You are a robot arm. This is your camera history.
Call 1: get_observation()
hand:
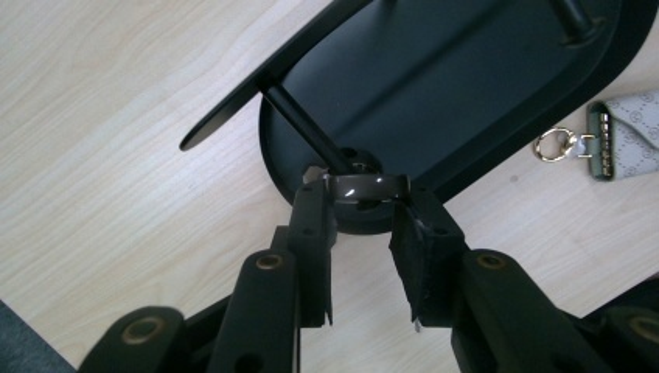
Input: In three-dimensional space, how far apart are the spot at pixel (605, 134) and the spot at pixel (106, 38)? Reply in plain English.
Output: Straight-line distance, the spot at pixel (605, 134) to the spot at pixel (106, 38): 37.6 cm.
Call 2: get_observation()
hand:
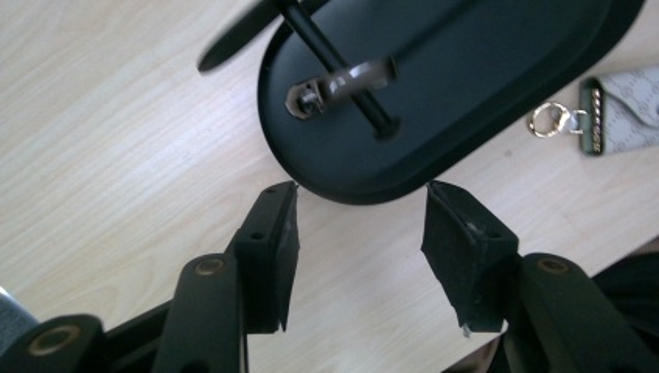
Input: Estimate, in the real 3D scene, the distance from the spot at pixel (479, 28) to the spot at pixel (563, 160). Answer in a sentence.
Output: The vector from the spot at pixel (479, 28) to the spot at pixel (563, 160) has a length of 13.3 cm.
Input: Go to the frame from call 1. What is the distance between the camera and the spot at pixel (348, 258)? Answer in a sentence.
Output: The camera depth at the spot at pixel (348, 258) is 28.4 cm.
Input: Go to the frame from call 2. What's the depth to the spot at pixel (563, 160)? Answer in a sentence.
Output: From the lens, the spot at pixel (563, 160) is about 28.4 cm away.
